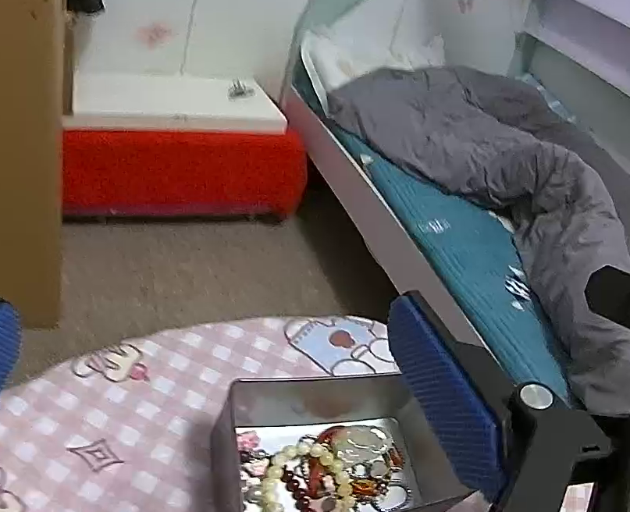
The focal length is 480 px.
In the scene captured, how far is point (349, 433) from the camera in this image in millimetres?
325

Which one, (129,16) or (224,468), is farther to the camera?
(129,16)

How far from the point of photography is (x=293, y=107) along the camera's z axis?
1581 mm

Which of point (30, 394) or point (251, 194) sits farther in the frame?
point (251, 194)

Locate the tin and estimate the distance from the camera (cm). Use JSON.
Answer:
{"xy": [229, 473], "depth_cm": 24.0}

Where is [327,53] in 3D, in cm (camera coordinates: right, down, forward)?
(5.9, -65.8, 149.5)

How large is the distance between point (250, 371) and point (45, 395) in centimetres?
14.7

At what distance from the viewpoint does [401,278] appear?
1149 millimetres

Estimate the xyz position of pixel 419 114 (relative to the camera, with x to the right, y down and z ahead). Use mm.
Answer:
(324, -406, 1381)

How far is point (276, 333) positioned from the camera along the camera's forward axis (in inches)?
15.18

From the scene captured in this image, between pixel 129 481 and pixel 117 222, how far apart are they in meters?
1.282

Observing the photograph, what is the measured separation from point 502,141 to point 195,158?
2.824 feet

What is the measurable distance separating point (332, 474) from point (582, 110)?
2.032m

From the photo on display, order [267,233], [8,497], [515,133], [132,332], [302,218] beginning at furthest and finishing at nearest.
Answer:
[302,218], [267,233], [515,133], [132,332], [8,497]

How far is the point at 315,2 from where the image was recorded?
146.5 cm

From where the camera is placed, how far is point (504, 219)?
125.7 cm

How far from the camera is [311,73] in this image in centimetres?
148.2

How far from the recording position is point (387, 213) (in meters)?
1.183
